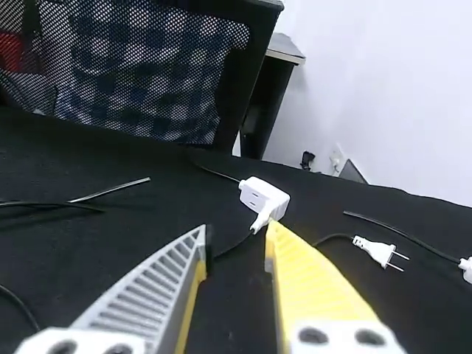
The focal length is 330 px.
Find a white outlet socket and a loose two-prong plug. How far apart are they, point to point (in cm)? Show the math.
White outlet socket: at (264, 200), depth ~ 33.3 cm
Loose two-prong plug: at (380, 252), depth ~ 32.5 cm
Gap in the image plane ~ 12.2 cm
Depth gap = 33.3 - 32.5 = 0.8 cm
Straight-line distance = sqrt(gap in the image plane**2 + depth gap**2) = sqrt(12.2**2 + 0.8**2) = 12.2 cm
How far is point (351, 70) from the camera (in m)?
1.532
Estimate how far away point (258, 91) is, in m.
1.570
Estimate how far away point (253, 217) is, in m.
0.337
